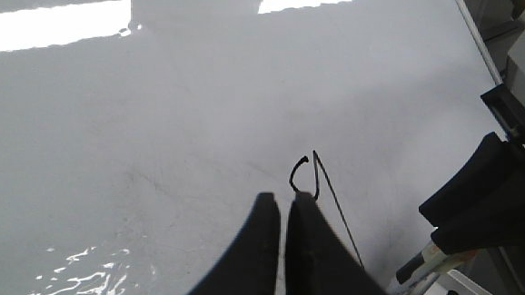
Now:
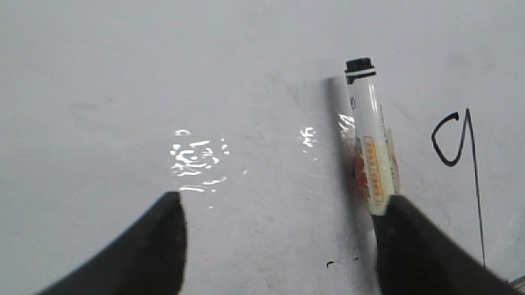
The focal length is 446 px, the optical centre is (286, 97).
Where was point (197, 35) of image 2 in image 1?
[45, 157]
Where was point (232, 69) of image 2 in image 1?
[87, 177]
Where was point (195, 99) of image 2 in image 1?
[56, 214]
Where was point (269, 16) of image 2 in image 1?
[113, 122]
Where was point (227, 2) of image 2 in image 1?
[69, 120]
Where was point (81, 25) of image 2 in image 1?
out of view
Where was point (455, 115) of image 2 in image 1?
[305, 159]
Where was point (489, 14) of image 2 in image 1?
[309, 70]
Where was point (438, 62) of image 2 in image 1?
[278, 119]
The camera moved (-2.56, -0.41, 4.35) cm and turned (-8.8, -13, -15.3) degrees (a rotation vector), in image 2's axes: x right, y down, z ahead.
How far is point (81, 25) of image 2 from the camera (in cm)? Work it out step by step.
In image 1: out of view, so can't triangulate
Depth by eye ≈ 18.4 cm
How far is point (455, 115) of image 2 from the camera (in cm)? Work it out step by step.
In image 1: (305, 159)
Lens distortion: small
With the camera's turn undone = (305, 159) rotated by (8.8, 13, 15.3) degrees = (399, 108)
Shift in x = 399 - 455 = -56 px
Pixels from centre = 399 - 286 = 113 px
Depth = (focal length * move right - pixels from centre * move ahead) / shift = (446 * (-2.56) - 113 * 4.35) / (-56) = (-1141.76 - 491.55) / (-56) = -1633.31 / (-56) = 29.2 cm
